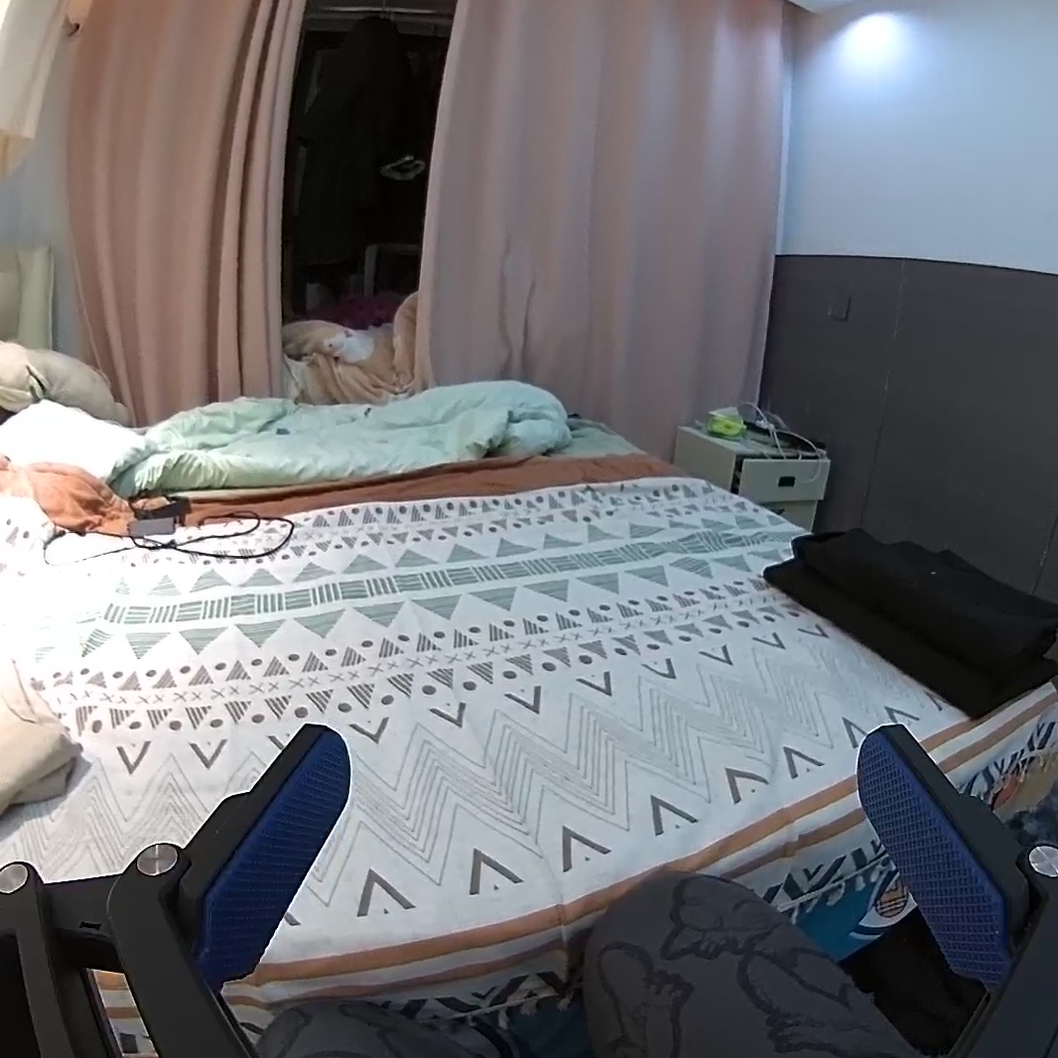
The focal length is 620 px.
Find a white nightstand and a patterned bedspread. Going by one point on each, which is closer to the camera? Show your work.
White nightstand: pixel (784, 480), depth ≈ 200.5 cm
Patterned bedspread: pixel (570, 691), depth ≈ 63.6 cm
Comparison: 63.6 < 200.5
Answer: patterned bedspread
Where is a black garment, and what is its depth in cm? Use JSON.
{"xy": [972, 691], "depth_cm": 62.3}
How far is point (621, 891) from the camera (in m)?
0.41
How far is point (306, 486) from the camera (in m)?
1.20
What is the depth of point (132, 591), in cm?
72.0
